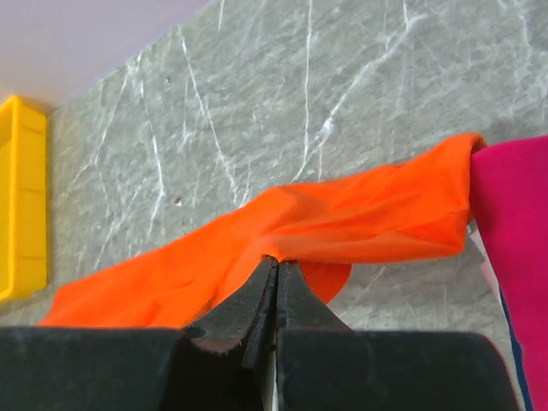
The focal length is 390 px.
which is deeper point (208,214) or point (411,97)
[a] point (208,214)
[b] point (411,97)
[a]
Under 0.52 meters from the camera, point (357,272)?
[a] No
[b] Yes
[b]
How far apart, point to point, are point (50,78) and point (81,72)?
[a] 0.019 meters
[b] 0.059 meters
[c] 0.033 meters
[d] 0.011 meters
[b]
How far away does point (50,78) sit from the point where this was shot?
[a] 0.325 meters
[b] 1.495 meters
[c] 0.697 meters
[c]
Estimate how far from the lens point (113,171) is.
[a] 0.401 meters
[b] 0.629 meters
[c] 1.549 meters
[d] 0.987 meters
[b]
how far between point (388,310) and point (208,214)
[a] 0.072 meters
[b] 0.257 meters
[c] 0.168 meters
[d] 0.110 meters
[b]
From where this photo was taken, how far away is point (81,72)?
[a] 0.319 meters
[b] 0.690 meters
[b]
How much is the distance from point (411,97) to point (357,272)?
[a] 0.186 meters
[b] 0.308 meters
[c] 0.509 meters
[a]
